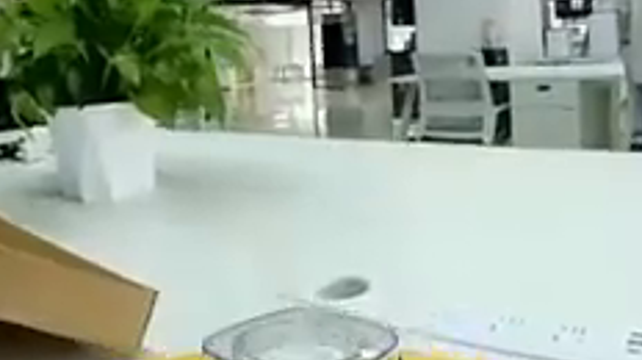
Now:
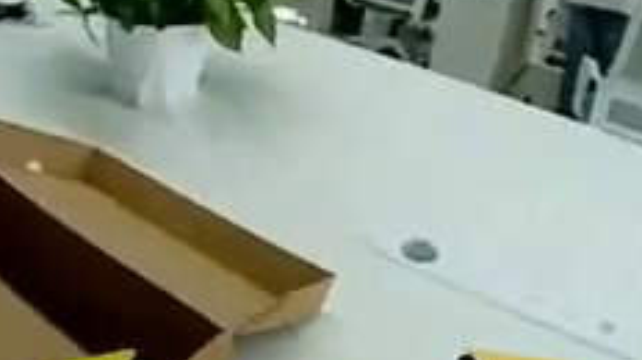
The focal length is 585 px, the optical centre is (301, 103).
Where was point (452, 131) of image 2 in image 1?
[451, 184]
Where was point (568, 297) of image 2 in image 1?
[574, 315]
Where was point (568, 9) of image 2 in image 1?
[639, 92]
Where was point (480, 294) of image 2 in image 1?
[421, 332]
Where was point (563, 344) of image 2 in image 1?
out of view
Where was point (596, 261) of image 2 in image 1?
[629, 268]
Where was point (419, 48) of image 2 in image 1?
hidden
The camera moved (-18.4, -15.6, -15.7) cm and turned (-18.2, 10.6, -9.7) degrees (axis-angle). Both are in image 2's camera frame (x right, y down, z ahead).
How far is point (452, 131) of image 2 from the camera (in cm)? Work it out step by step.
Match in image 1: (451, 184)
Lens distortion: small
Without the rotation = (451, 184) rotated by (18.2, -10.6, 9.7) degrees = (340, 12)
Parallax in y = 12 − 131 = -119 px
Pixels from centre = 12 − 103 = -91 px
Depth = (focal length × move down − pixels from centre × move ahead) / parallax = (585 × (-15.6) − (-91) × (-15.7)) / (-119) = (-9126 − 1428.7) / (-119) = -10554.7 / (-119) = 88.7 cm
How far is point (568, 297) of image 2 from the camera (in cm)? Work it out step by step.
Match in image 1: (574, 315)
Lens distortion: too large to triangulate
Depth by eye ≈ 53.4 cm
